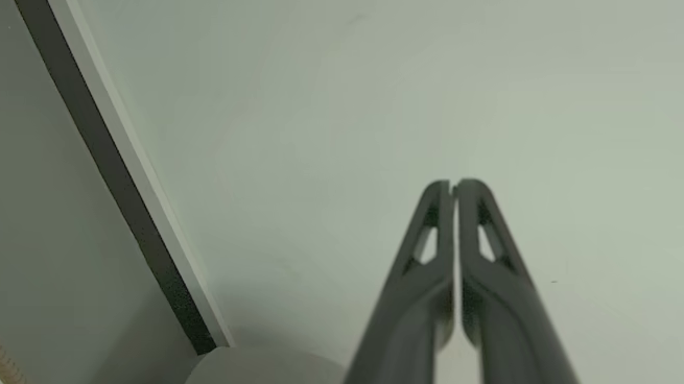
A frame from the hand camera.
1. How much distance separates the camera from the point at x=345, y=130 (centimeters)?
63.7 cm
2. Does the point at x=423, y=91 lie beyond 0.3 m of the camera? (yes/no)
Yes
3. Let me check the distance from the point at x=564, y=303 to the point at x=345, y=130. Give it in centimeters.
42.2 cm
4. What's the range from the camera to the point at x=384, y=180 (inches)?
26.4 in
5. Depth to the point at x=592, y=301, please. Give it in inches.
28.4 in
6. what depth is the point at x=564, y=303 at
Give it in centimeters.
73.4 cm
